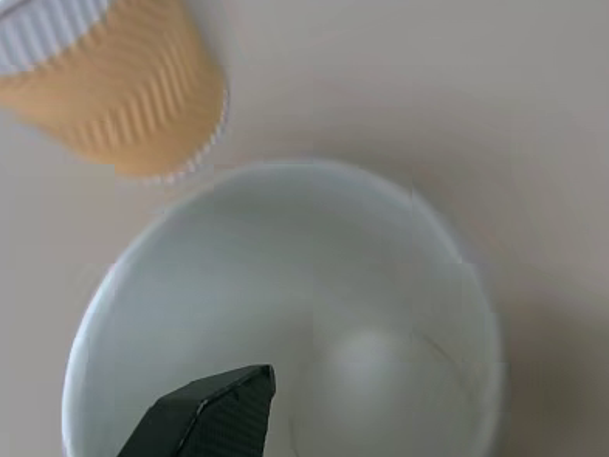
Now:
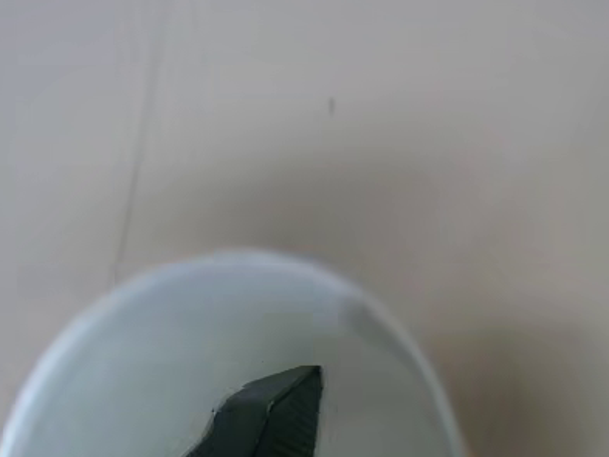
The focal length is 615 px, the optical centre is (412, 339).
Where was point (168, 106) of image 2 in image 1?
out of view
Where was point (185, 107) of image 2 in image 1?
out of view
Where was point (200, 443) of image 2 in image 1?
on the gripper
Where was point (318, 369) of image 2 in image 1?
on the gripper
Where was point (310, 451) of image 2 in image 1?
on the gripper
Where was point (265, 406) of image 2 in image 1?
on the gripper
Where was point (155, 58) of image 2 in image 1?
out of view
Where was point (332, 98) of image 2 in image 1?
out of view
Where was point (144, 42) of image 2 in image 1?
out of view
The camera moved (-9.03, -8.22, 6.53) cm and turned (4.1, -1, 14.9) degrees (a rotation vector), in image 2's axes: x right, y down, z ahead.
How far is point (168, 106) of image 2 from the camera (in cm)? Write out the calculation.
In image 1: out of view, so can't triangulate
Estimated depth ≈ 21.6 cm
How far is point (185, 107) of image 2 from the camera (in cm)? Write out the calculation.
In image 1: out of view, so can't triangulate
Estimated depth ≈ 21.4 cm
